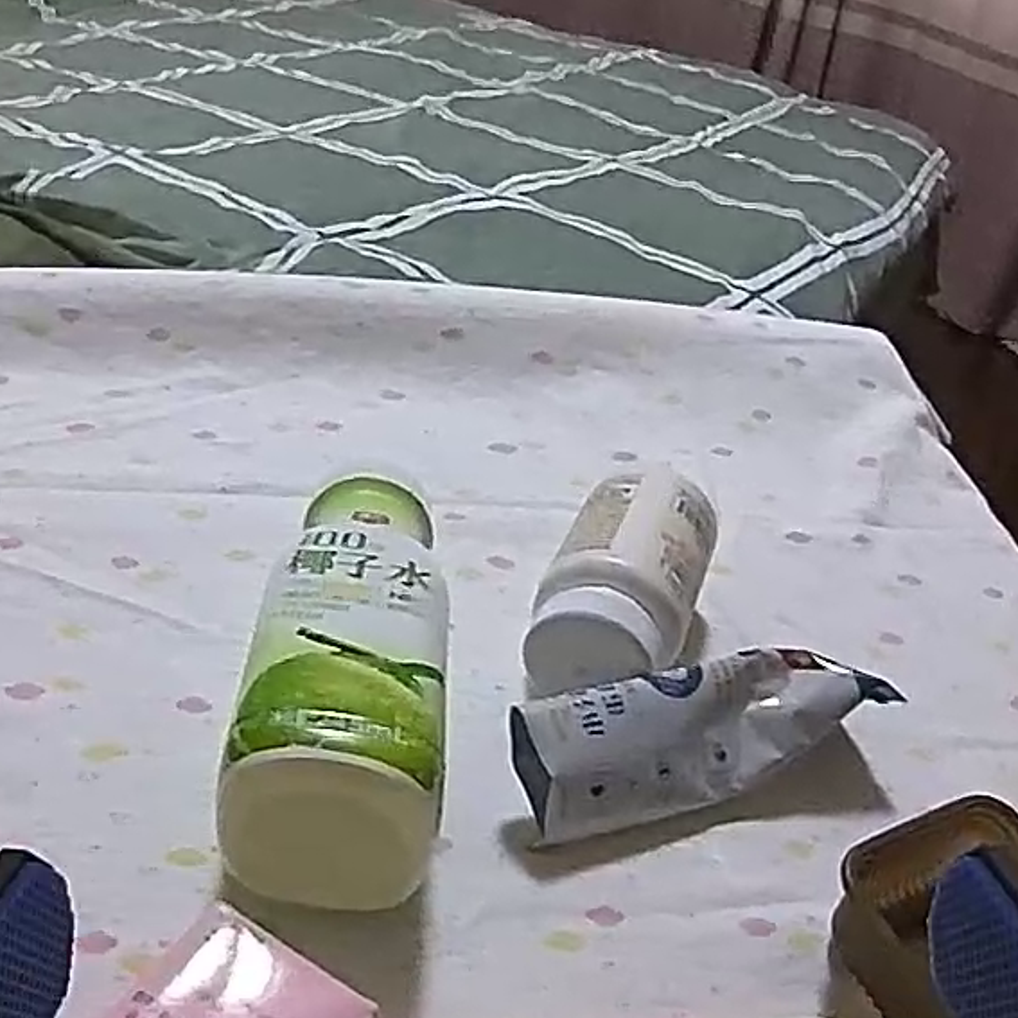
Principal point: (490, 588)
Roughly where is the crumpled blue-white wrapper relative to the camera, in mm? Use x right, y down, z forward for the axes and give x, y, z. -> (54, 46, 303)
